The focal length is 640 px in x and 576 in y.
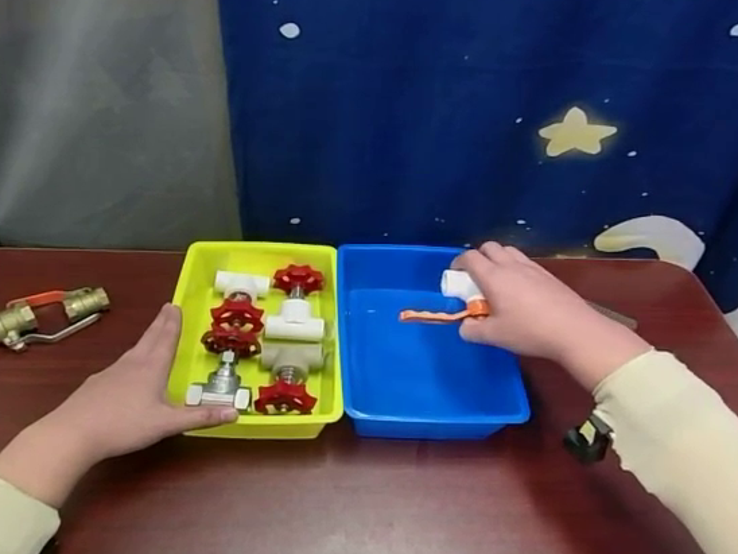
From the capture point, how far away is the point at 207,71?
23.89 inches

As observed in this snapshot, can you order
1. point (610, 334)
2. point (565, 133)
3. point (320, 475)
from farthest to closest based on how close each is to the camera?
point (565, 133)
point (320, 475)
point (610, 334)

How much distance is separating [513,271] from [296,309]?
0.824 feet

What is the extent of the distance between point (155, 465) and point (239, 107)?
0.40 m

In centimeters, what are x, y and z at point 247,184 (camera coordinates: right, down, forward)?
(-14.3, -12.0, 72.6)

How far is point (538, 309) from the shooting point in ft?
1.82

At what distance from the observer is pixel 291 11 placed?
22.31 inches

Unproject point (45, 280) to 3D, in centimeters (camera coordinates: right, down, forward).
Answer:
(-39.0, 0.5, 74.2)

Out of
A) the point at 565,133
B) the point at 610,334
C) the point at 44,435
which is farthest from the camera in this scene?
the point at 565,133

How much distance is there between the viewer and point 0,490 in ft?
1.47

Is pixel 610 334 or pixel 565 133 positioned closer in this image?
pixel 610 334

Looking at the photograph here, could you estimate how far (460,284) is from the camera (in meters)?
0.65

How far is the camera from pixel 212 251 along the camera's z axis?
0.71 metres

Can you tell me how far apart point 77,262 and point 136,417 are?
33.0 centimetres

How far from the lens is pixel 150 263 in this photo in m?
0.78

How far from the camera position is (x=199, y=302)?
0.73m

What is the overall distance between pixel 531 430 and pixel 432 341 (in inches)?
5.57

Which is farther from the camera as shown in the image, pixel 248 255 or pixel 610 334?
pixel 248 255

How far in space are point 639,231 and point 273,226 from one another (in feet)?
1.53

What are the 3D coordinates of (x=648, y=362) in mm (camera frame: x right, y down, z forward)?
(210, 70, 507)

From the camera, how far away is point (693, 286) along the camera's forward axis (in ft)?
2.77

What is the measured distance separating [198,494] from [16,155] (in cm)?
47.2
